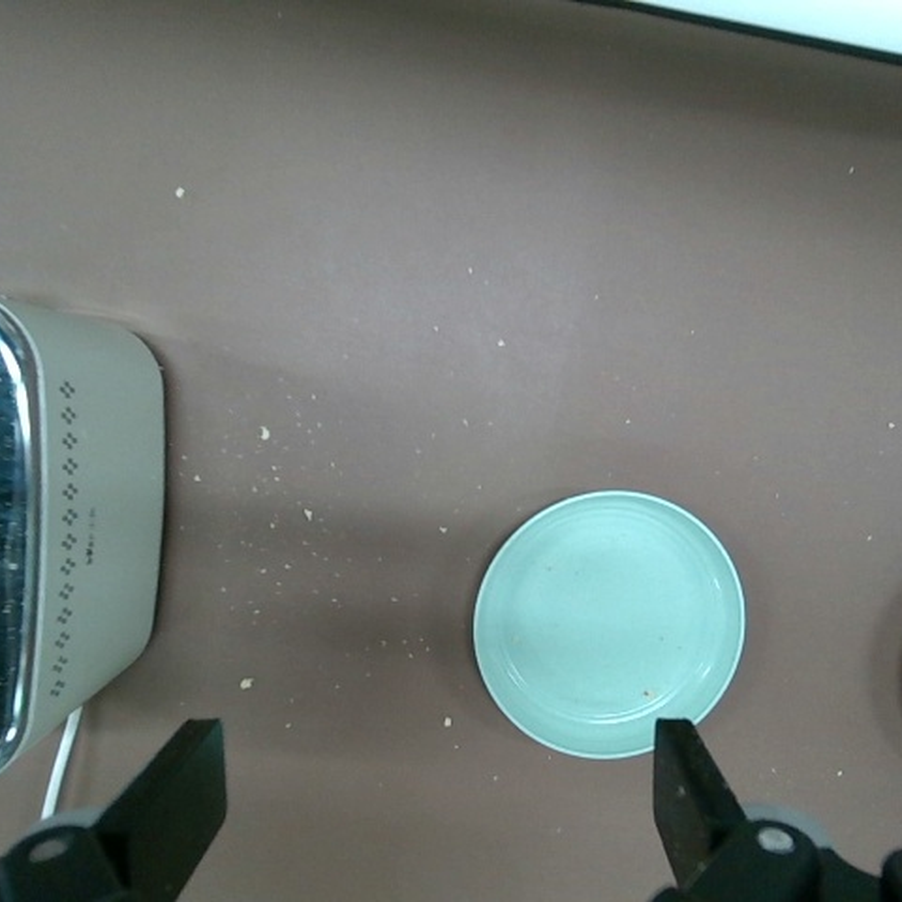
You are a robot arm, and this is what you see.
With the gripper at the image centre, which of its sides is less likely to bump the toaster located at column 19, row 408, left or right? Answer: right
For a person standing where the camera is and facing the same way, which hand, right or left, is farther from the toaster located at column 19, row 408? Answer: right
